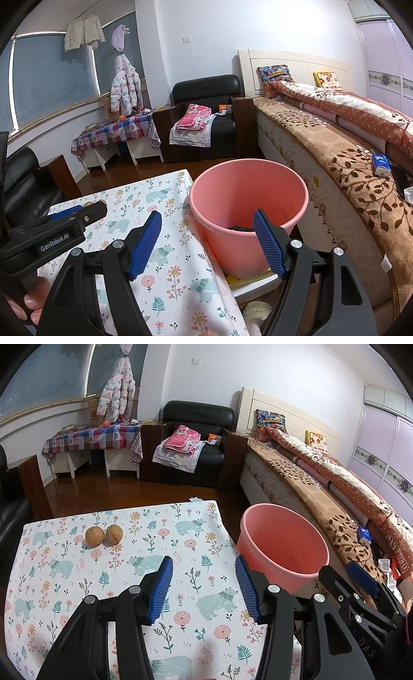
Report the depth value at the pink plastic bucket at pixel (281,543). I need it in feet. Answer in JSON.
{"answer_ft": 1.4}
Report the depth value at point (198,472). I need it in feet. Answer in JSON.
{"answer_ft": 4.4}
Report the depth value at the checked cloth at pixel (90,437). I need it in feet. Answer in JSON.
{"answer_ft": 3.5}
Report the depth value at point (273,435). I need it in feet. Answer in JSON.
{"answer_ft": 4.2}
Report the depth value at point (252,432). I need it in feet. Answer in JSON.
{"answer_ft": 5.4}
Report the depth value at point (273,414). I need it in feet. Answer in JSON.
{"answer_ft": 4.7}
